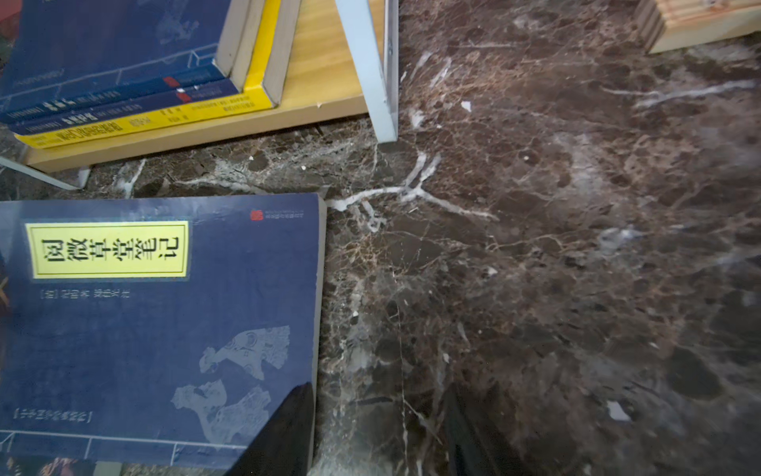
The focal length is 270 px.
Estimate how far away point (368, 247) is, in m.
0.153
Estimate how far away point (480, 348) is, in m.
0.125
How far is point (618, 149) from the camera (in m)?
0.134
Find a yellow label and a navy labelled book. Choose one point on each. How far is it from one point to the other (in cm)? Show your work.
Yellow label: pixel (120, 248), depth ≈ 15.7 cm
Navy labelled book: pixel (159, 298), depth ≈ 15.1 cm
Gap across the image ≈ 3.9 cm
Depth gap = 15.7 − 15.1 = 0.6 cm
Distance = √(gap across the image² + depth gap²) = √(3.9² + 0.6²) = 3.9 cm
